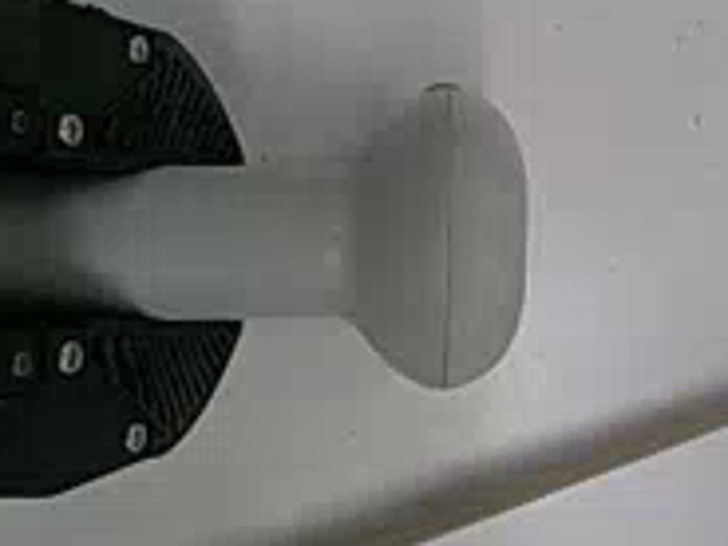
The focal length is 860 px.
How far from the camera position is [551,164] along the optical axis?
0.896 feet

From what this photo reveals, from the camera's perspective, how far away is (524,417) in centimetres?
27.9

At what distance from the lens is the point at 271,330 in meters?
0.239

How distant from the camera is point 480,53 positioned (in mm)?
257

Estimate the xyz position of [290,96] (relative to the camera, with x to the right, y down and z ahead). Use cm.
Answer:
(-1.9, -4.7, 23.3)

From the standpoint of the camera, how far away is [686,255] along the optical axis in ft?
0.997

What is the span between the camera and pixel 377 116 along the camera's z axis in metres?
0.245

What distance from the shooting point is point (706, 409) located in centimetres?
31.8

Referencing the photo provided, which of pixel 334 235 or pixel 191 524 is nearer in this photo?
pixel 334 235

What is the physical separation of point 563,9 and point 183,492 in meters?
0.182

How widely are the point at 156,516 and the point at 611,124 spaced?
0.183m

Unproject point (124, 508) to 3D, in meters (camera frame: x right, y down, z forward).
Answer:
(-0.058, 0.058, 0.228)

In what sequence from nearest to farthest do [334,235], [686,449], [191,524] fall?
[334,235], [191,524], [686,449]

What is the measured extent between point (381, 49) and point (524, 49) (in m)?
0.050

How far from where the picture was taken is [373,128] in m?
0.244

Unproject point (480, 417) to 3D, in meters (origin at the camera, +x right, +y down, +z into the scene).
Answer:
(0.038, 0.046, 0.272)

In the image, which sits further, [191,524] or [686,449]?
[686,449]

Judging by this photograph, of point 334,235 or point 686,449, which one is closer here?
point 334,235

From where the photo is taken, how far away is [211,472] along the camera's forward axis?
236 millimetres

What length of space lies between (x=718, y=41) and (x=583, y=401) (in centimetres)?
14.3

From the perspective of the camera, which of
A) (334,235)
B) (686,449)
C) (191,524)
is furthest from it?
(686,449)

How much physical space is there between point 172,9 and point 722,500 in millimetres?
245

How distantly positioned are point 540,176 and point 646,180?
1.88 inches
